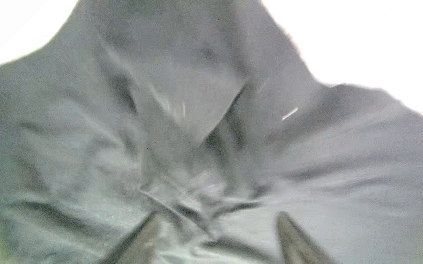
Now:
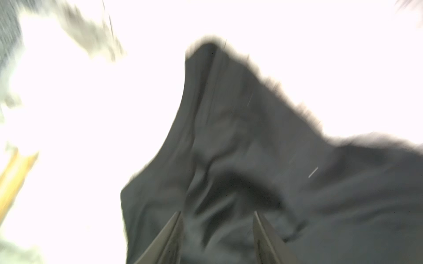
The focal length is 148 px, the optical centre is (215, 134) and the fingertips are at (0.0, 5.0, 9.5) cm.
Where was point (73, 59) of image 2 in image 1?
out of view
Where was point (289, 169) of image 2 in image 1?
[259, 103]
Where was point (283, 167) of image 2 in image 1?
[250, 100]
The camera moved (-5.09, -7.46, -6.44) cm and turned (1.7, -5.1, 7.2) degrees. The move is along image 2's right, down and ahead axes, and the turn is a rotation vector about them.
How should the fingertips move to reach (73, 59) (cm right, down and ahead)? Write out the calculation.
Same point in image 1: out of view, so can't triangulate
Depth by eye: about 18.2 cm
Right of the camera: about -17.6 cm
Down from the camera: about -8.6 cm
From the fingertips = (right, down, depth) - fingertips = (-17.6, -8.6, 18.2) - (0.0, 5.0, 9.5) = (-17.6, -13.6, 8.7) cm
Between the fingers? no
